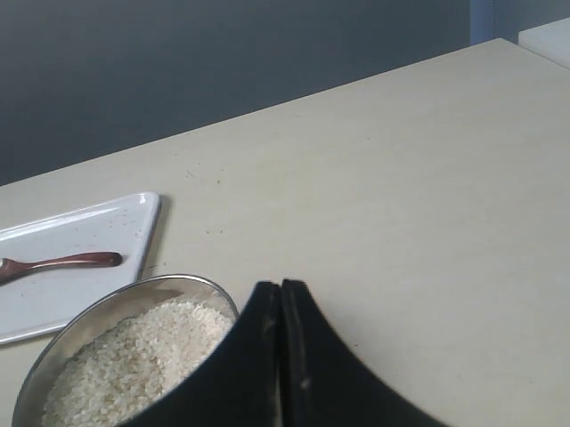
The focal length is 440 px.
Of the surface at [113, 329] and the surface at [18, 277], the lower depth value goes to the surface at [113, 329].
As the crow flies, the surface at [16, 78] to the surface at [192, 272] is 60.8 centimeters.
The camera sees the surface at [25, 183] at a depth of 66.1 centimeters.
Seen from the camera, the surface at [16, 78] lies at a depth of 78.1 centimeters.
